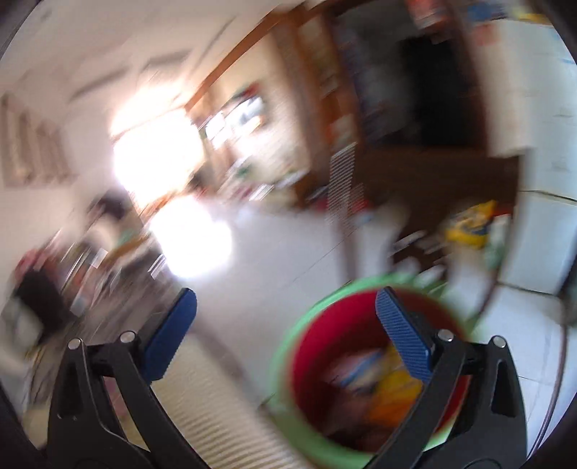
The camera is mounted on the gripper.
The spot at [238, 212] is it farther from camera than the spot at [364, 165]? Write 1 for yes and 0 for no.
1
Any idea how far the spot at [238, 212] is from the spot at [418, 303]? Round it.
11 ft
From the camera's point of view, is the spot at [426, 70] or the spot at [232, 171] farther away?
The spot at [232, 171] is further.
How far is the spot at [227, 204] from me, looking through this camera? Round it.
The camera is 13 ft from the spot at [227, 204].
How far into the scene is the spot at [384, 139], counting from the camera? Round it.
The depth is 7 ft.
